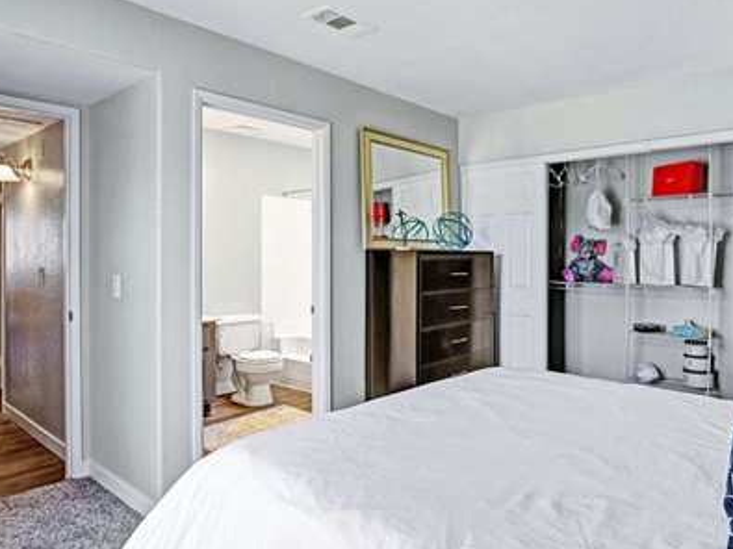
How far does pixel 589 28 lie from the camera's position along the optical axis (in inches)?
111

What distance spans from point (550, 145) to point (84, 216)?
10.5ft

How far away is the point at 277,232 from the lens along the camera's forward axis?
578 centimetres

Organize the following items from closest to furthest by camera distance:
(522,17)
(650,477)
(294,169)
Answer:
(650,477)
(522,17)
(294,169)

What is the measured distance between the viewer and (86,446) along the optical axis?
3622 millimetres

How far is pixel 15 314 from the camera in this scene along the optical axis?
4.67m

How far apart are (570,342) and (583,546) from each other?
12.0 feet

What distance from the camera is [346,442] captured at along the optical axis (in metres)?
1.76

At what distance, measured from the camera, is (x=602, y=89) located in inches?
150

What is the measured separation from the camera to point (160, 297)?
2925 millimetres

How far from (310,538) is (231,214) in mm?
4519

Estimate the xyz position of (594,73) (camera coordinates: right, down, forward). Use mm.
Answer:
(1485, -1311, 3486)

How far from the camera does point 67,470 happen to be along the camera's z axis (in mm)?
3649

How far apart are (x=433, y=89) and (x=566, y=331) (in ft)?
7.31

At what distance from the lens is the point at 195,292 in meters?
3.05

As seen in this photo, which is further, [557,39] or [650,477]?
[557,39]

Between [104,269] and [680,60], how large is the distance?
3.60m

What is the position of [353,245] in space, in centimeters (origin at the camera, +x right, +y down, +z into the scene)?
(-7, -20, 385)

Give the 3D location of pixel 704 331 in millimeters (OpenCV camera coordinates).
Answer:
(2386, 403, 3786)

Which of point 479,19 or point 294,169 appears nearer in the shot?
point 479,19

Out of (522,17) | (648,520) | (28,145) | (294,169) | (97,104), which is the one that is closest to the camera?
(648,520)

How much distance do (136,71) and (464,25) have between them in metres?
1.64

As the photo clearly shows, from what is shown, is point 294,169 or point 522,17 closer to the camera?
point 522,17
